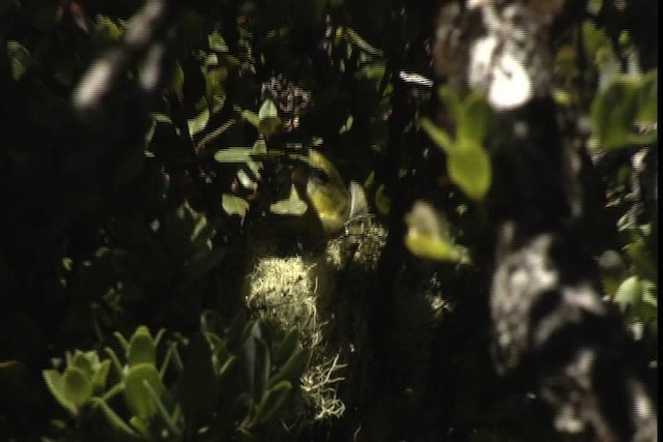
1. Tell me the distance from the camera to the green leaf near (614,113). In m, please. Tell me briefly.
1.07 metres from the camera.
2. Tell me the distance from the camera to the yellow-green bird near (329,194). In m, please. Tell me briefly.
1.58 metres from the camera.
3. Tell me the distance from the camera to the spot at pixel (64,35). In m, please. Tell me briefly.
1.51 metres from the camera.
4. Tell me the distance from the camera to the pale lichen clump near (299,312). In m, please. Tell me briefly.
1.58 metres from the camera.
